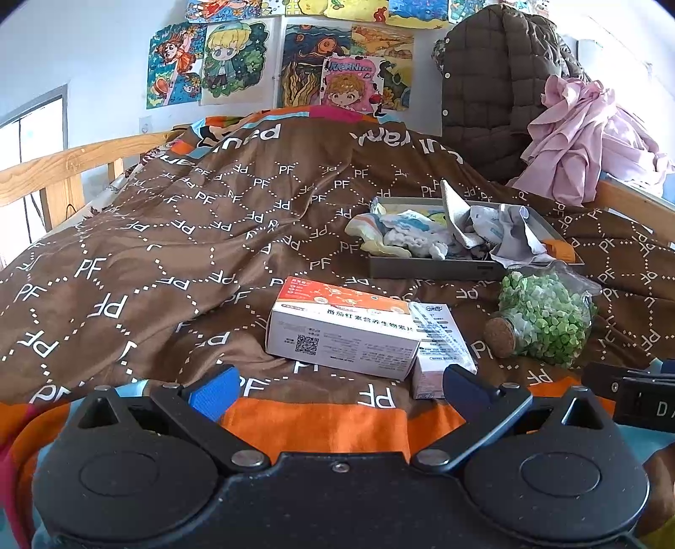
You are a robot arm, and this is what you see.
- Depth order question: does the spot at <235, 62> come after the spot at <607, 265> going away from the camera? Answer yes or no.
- Yes
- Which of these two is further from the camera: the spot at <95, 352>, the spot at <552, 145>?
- The spot at <552, 145>
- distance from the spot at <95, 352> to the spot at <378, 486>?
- Approximately 23.0 cm
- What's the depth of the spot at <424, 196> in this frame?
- Approximately 65.6 cm
